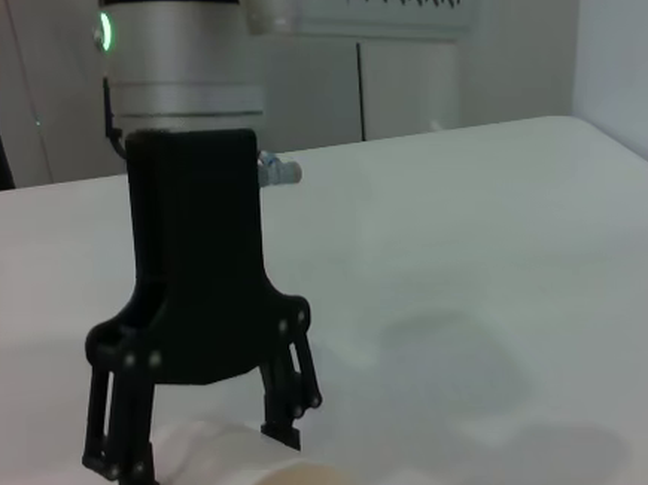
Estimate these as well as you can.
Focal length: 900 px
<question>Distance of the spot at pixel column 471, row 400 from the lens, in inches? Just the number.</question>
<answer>18.8</answer>
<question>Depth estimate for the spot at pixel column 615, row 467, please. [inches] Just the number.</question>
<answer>16.8</answer>
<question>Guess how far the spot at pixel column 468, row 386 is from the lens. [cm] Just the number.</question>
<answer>48.8</answer>
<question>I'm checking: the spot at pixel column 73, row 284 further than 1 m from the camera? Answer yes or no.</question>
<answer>no</answer>
